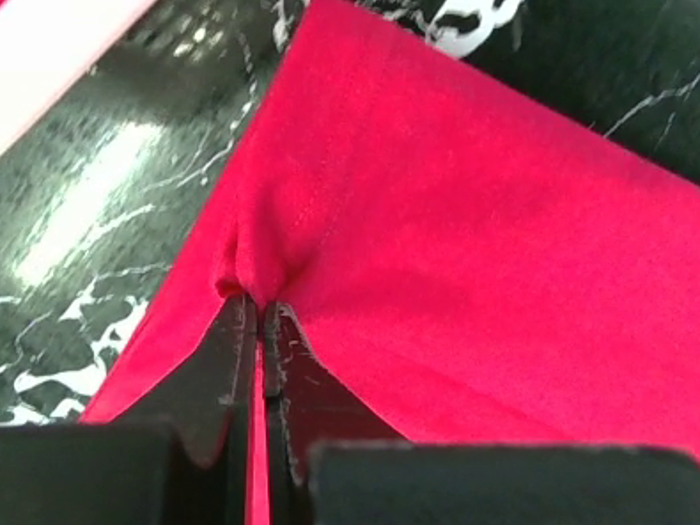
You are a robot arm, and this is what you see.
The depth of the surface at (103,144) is 19.8 cm.
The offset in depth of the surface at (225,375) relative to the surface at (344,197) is -5.0 cm.
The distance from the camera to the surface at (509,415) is 18.0 cm.
